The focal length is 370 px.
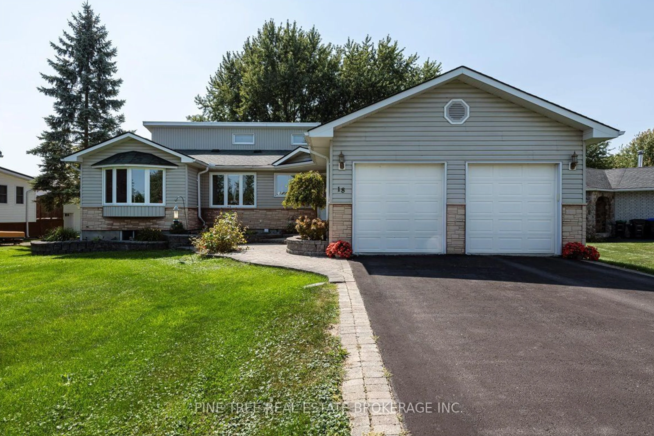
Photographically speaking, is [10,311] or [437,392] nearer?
[437,392]

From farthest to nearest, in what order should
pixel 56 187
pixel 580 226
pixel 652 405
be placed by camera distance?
pixel 56 187 → pixel 580 226 → pixel 652 405

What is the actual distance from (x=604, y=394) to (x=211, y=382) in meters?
3.19

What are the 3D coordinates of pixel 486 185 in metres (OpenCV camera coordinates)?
(4.29, -0.89, 9.78)

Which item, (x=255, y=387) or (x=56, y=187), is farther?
(x=56, y=187)

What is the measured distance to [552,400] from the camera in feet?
8.62

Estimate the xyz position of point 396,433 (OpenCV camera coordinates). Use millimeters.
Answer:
(428, 1323, 2242)

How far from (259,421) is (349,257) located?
689 centimetres

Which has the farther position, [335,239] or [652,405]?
[335,239]

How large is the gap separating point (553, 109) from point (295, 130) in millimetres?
14732

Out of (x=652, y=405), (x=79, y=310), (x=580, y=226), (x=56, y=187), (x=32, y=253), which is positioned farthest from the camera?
(x=56, y=187)

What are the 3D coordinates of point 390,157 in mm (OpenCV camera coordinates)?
(1701, -1603, 9707)

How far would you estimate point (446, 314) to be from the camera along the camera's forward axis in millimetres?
4642

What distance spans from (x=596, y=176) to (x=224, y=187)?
20140mm

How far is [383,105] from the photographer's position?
9.46 m

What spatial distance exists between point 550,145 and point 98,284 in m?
11.5

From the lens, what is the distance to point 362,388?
2772 mm

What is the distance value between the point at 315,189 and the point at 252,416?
9695mm

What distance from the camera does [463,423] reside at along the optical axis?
7.76 ft

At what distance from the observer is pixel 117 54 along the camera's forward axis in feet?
74.9

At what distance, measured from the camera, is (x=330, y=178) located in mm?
10303

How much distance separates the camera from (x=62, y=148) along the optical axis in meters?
20.1

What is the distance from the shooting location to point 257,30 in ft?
100
